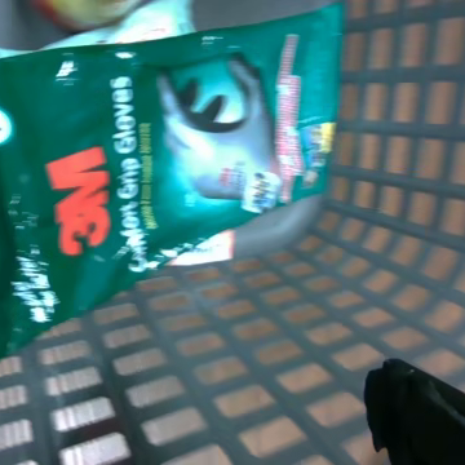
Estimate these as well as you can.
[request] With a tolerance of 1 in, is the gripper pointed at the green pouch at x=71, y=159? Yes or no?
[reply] No.
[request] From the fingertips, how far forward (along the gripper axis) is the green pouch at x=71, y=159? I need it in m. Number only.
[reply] 0.119
